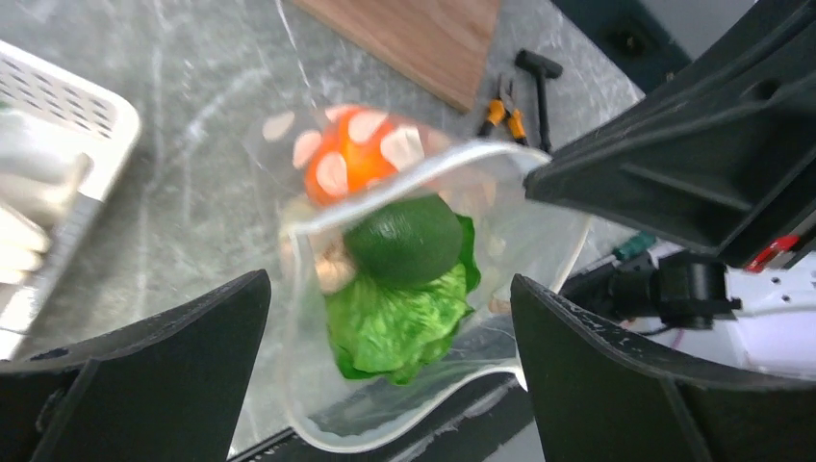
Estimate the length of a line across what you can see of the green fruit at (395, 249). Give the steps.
Actual span: about 6.8 cm
Endpoints: (359, 268), (457, 219)
Span in pixels = sqrt((457 - 359)^2 + (268 - 219)^2) = 110 px
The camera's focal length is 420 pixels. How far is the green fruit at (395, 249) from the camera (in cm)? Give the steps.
Depth = focal length * actual span / span in pixels = 420 * 6.8 / 110 = 26.0 cm
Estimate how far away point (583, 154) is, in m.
0.160
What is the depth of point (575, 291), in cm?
52.7
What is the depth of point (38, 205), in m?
0.239
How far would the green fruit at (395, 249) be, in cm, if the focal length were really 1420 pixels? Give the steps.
Depth = focal length * actual span / span in pixels = 1420 * 6.8 / 110 = 87.8 cm
